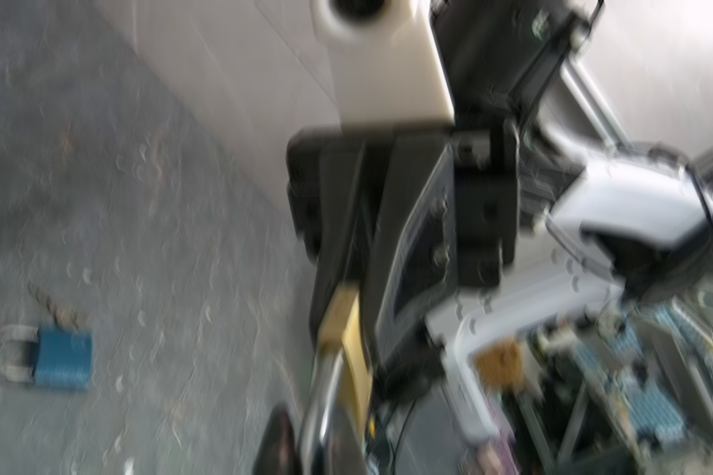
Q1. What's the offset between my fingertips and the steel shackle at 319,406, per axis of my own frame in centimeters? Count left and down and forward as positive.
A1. (-0.2, -1.1, 0.0)

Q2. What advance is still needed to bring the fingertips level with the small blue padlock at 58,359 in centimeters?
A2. 14.1

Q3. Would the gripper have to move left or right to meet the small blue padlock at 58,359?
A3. left

